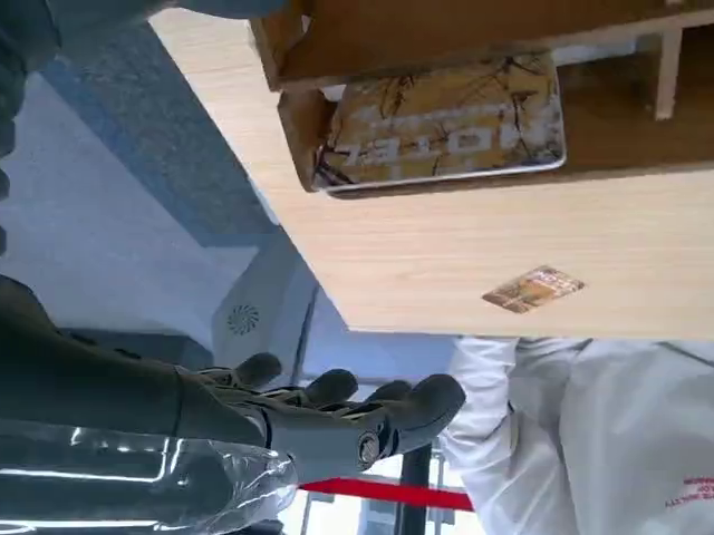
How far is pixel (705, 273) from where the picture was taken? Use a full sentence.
The camera sees pixel (705, 273) at a depth of 40.7 centimetres.

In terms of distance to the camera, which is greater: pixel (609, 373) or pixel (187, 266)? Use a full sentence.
Comparing pixel (187, 266) and pixel (609, 373), the more distant object is pixel (187, 266).

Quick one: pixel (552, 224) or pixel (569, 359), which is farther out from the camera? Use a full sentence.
Measured from the camera, the farther of pixel (569, 359) and pixel (552, 224) is pixel (569, 359).

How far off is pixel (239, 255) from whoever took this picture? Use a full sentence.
Relative to the camera, pixel (239, 255) sits at a depth of 208.7 centimetres.

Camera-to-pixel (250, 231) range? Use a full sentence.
Along the camera's viewing axis, pixel (250, 231) is 188.9 centimetres out.

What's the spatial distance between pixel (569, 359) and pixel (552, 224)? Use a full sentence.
The distance of pixel (569, 359) from pixel (552, 224) is about 54.9 centimetres.

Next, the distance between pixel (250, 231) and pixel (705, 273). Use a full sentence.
Between pixel (250, 231) and pixel (705, 273), the distance is 164.9 centimetres.

